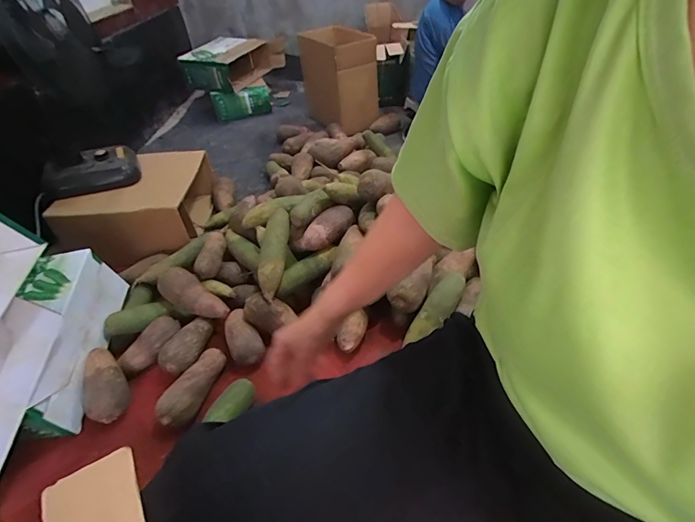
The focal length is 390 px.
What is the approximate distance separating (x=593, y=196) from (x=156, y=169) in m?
1.282

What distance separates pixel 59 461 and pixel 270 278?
49.8cm

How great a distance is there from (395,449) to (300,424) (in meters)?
0.087

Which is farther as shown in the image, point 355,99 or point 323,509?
point 355,99

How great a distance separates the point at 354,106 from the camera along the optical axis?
1.592m

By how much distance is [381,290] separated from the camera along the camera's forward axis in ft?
1.598

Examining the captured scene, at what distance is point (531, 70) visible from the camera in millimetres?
217

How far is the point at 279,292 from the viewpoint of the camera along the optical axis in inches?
33.93

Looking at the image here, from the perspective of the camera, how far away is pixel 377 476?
1.096ft

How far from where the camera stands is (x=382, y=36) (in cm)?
201.5

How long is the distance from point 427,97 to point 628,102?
0.186 metres

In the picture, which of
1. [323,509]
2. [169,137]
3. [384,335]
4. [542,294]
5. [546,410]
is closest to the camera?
[542,294]

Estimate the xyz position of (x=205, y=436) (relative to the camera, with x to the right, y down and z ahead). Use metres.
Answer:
(-0.121, 0.149, 0.330)

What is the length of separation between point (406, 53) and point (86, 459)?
1836 millimetres

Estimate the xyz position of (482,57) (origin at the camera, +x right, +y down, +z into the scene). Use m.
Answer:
(0.079, -0.119, 0.227)

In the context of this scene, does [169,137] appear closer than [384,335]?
No

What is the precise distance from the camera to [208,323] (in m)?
0.855

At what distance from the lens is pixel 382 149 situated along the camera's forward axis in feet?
4.688

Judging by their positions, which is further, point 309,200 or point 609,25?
point 309,200

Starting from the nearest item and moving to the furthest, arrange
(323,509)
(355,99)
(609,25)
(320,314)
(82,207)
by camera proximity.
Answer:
(609,25) → (323,509) → (320,314) → (82,207) → (355,99)

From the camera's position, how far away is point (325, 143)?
1472 millimetres

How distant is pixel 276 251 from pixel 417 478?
1.968 feet

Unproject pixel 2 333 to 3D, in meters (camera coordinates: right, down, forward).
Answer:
(-0.548, 0.115, 0.617)
